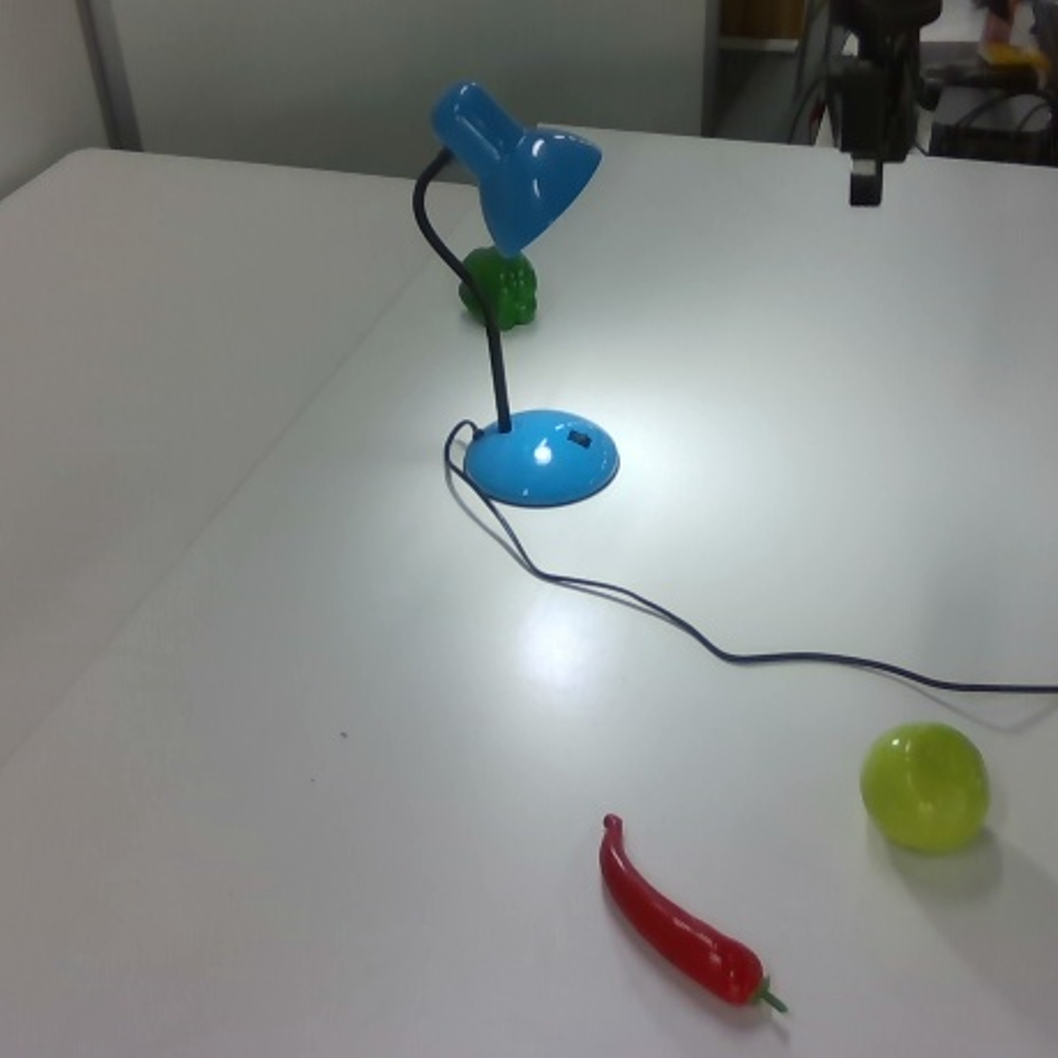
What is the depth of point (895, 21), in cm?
92.6
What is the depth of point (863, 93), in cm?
92.5
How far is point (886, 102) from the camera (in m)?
0.966
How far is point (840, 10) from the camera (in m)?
0.943
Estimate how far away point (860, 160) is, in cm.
96.1
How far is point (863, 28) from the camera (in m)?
0.935
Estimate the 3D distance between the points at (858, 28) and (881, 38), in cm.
1.7
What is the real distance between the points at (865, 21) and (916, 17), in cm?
3.3
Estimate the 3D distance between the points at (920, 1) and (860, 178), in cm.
11.9
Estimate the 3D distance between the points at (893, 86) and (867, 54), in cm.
3.0
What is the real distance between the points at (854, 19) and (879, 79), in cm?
5.1
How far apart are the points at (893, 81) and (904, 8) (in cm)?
5.2
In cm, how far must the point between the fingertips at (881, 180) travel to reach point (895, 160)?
4.3
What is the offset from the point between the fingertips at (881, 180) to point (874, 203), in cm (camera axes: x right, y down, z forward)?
-1.5, 2.5, -4.1
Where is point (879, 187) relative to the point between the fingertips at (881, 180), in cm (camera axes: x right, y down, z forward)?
-1.3, 1.6, -4.8
